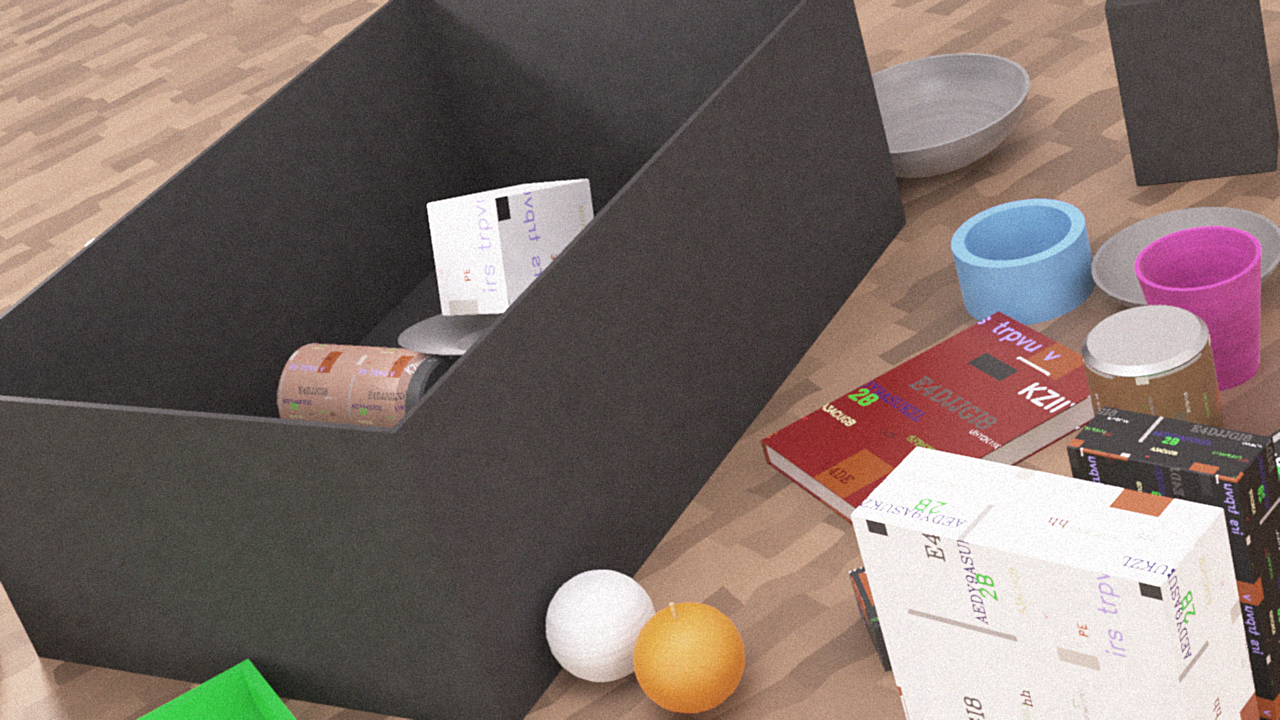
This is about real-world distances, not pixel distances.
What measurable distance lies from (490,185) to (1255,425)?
0.764 meters

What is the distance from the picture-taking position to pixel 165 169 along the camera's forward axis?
2296 millimetres

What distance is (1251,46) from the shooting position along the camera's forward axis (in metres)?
1.653

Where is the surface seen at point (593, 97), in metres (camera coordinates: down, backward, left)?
(-0.212, -1.865, 0.037)

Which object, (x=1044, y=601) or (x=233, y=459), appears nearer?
(x=1044, y=601)

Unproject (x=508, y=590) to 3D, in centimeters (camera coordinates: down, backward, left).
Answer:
(13.6, -136.6, 7.8)

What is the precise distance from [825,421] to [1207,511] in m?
0.537

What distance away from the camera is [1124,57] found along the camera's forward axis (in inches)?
66.23

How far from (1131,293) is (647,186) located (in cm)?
36.4

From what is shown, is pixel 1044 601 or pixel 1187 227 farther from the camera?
pixel 1187 227

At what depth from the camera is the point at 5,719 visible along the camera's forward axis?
1535 mm

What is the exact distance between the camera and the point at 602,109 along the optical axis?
186.7 centimetres

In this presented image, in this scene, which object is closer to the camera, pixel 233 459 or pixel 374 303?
pixel 233 459

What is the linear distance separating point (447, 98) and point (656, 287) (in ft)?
1.681

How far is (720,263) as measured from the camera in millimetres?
1554

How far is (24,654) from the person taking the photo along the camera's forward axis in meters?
1.597

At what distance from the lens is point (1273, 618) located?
3.806ft
